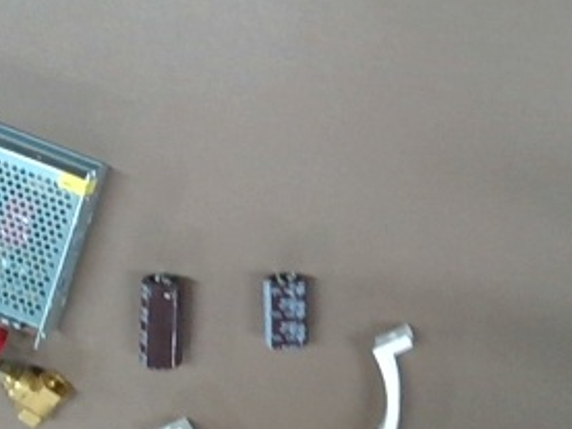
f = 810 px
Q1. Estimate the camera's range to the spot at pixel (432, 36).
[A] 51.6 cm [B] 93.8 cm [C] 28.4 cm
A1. A

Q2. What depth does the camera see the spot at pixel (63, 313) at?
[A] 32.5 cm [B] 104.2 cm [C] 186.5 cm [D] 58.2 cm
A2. D

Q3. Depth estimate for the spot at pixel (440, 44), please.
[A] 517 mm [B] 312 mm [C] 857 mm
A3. A

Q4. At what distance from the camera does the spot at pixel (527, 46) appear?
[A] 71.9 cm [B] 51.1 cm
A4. B

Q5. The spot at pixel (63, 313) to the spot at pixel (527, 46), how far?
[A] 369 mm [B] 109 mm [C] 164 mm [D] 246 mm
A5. A

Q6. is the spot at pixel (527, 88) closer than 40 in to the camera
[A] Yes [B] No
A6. A

